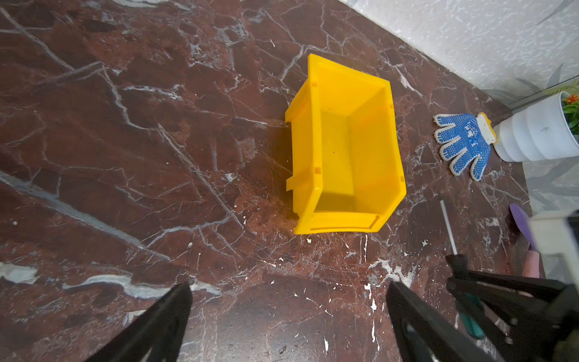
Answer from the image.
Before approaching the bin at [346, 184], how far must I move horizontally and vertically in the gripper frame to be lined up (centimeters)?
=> right: 8.7 cm, then down: 5.3 cm
